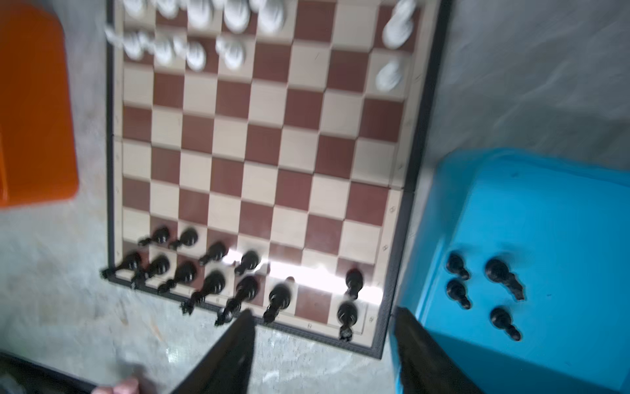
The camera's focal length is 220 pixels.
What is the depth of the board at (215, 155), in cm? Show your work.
True span ≈ 27.2 cm
Endpoints: (109, 142), (404, 179)
Span in pixels = √((404 − 109)² + (179 − 142)²) = 297 px
Distance from the camera = focal length × true span / span in pixels = 220 × 27.2 / 297 = 20.1 cm
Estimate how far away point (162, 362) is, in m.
0.26
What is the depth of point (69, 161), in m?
0.23
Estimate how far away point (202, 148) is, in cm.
19.7
